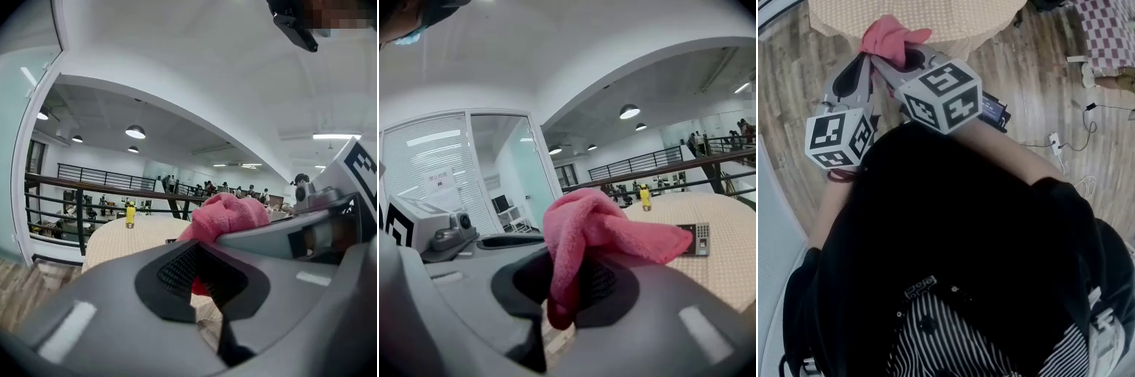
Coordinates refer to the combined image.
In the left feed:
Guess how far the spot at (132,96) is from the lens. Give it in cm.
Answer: 125.8
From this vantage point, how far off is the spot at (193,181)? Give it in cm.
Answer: 796.6
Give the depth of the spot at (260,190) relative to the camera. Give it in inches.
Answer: 245.8
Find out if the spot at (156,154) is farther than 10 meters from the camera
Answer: No
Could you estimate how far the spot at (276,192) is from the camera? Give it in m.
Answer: 5.623
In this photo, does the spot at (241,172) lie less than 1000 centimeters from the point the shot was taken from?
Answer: Yes
